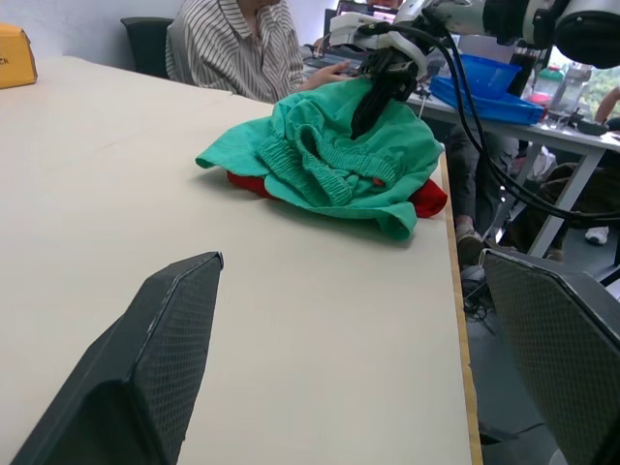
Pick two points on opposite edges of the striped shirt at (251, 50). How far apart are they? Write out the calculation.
Physical size ≈ 33.7 cm
Edges: (166, 49), (299, 52)
Apparent size = √((299 − 166)² + (52 − 49)²) = 133 px
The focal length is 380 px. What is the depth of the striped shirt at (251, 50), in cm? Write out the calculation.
Distance from the camera = focal length × physical size ÷ apparent size = 380 × 33.7 ÷ 133 = 96.3 cm
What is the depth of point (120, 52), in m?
0.854
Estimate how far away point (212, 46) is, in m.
0.889
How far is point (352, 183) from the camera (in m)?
0.379
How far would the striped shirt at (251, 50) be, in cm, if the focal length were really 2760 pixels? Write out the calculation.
Distance from the camera = focal length × physical size ÷ apparent size = 2760 × 33.7 ÷ 133 = 699.3 cm
